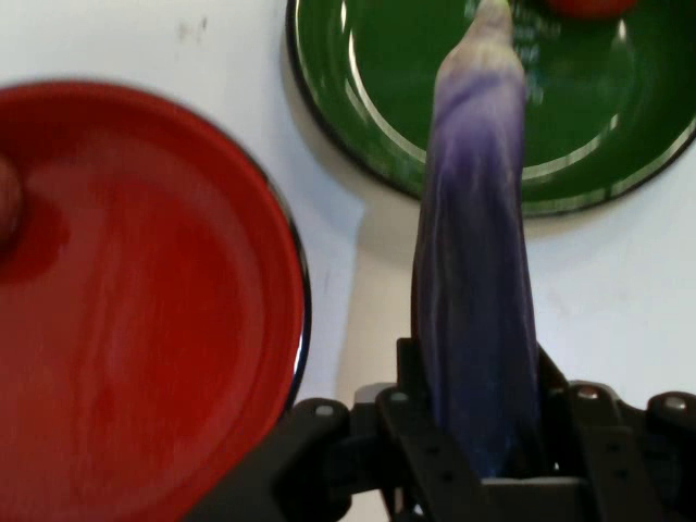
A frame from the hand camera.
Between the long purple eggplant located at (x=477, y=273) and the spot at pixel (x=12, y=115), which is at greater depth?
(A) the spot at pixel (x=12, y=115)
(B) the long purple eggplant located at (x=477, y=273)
A
